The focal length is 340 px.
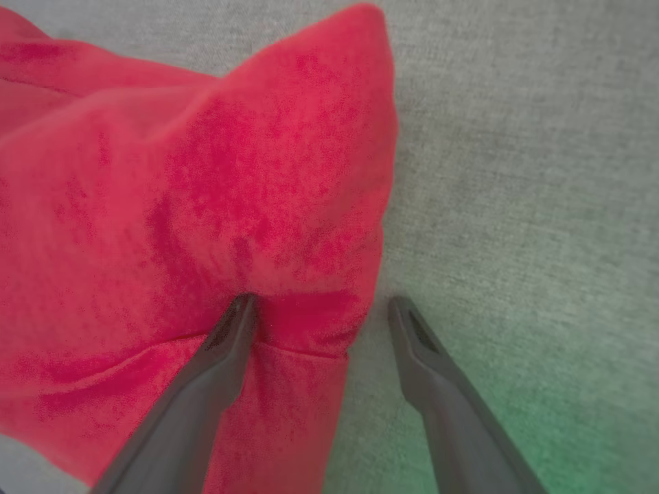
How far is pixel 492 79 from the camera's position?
10.8cm

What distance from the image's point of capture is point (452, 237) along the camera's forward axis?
0.101 metres

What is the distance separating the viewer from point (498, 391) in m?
0.091

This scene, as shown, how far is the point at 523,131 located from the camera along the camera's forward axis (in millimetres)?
102

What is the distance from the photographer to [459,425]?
2.67 inches

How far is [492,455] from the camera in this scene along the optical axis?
6.1 centimetres

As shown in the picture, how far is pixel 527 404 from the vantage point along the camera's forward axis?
0.089m

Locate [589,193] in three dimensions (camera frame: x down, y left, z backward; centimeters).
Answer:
(-1.5, -7.2, -9.5)

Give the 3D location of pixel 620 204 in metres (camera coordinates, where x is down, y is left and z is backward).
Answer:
(-0.011, -0.079, -0.092)

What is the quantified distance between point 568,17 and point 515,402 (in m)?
0.119

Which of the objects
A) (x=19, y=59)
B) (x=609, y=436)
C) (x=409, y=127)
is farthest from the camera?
(x=19, y=59)

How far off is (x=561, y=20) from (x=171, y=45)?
15.0 cm

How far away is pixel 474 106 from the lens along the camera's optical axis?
10.7cm

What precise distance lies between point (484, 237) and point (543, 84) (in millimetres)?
52

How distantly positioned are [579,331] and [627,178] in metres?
0.044

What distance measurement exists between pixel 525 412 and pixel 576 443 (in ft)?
0.043

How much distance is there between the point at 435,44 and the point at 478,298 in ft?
0.281

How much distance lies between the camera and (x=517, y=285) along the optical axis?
0.095 m

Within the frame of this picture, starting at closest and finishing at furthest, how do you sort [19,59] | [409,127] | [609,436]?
1. [609,436]
2. [409,127]
3. [19,59]

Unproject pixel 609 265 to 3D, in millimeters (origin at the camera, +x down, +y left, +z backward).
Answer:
(5, -74, -90)

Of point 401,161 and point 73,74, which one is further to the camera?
point 73,74

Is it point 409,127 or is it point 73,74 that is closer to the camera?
point 409,127

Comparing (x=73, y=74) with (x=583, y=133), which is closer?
(x=583, y=133)
